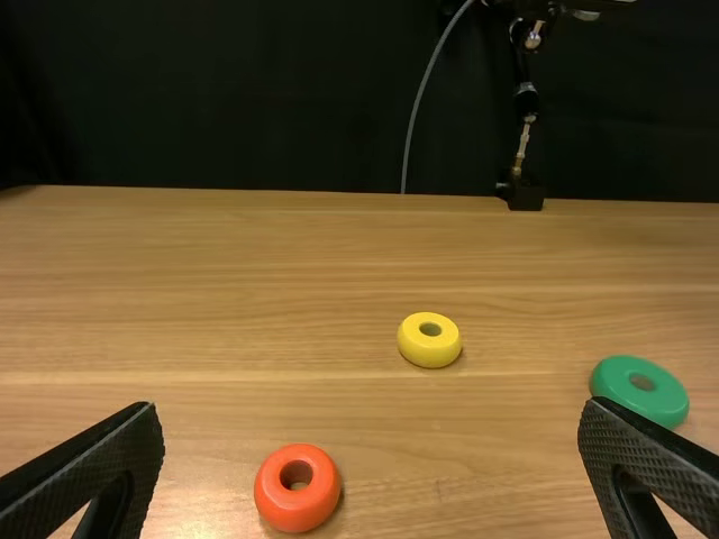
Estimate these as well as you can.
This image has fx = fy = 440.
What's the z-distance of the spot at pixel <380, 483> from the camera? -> 23.9 centimeters.
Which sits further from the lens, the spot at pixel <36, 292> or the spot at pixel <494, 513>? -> The spot at pixel <36, 292>.
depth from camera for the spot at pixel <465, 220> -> 55.2 centimeters.
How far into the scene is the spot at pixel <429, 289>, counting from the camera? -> 41.2 centimeters.
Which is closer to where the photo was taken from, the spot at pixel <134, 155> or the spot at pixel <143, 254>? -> The spot at pixel <143, 254>.
